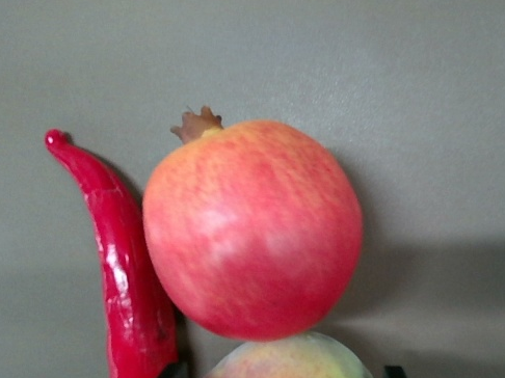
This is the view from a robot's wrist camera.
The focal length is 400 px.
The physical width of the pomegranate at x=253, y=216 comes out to 7 cm.
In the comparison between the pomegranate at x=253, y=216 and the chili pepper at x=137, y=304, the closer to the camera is the pomegranate.
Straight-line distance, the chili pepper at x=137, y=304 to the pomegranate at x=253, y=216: 11 cm.
